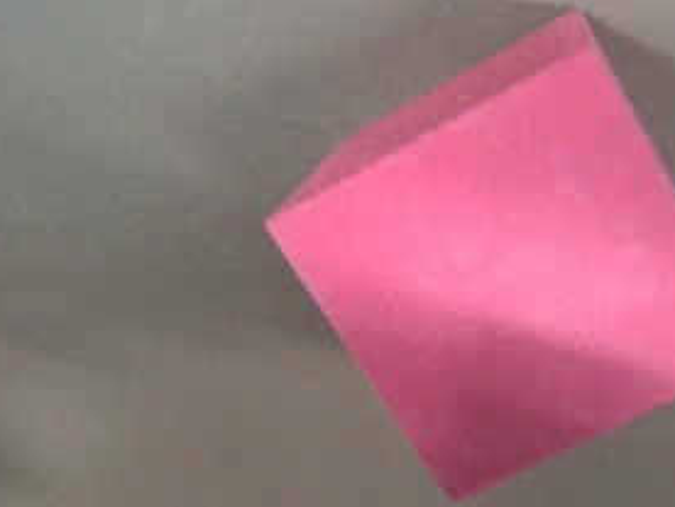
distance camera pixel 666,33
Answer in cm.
19.1 cm
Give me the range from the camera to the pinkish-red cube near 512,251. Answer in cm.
15.1 cm
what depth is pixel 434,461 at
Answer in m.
0.166 m
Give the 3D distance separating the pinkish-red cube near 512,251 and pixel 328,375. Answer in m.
0.093 m
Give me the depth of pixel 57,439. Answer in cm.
25.5 cm
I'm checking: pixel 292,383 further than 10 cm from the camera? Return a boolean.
true
